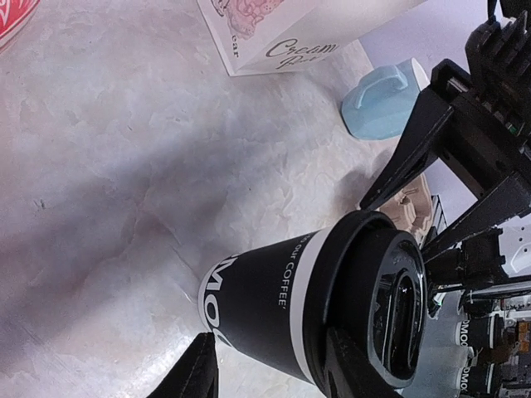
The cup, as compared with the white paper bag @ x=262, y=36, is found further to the right in the image.
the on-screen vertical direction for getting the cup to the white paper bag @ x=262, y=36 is up
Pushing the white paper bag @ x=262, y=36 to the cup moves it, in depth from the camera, farther
